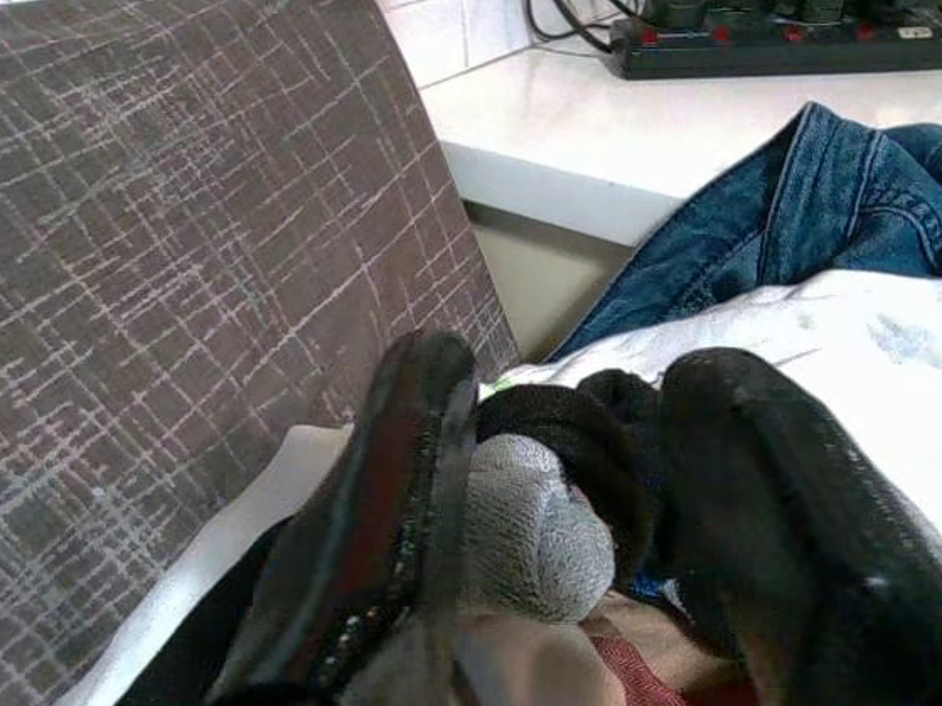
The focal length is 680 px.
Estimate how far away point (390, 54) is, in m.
0.341
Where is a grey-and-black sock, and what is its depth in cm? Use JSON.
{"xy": [531, 521], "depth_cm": 9.4}
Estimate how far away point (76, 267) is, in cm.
23.9
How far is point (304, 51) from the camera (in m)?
0.306
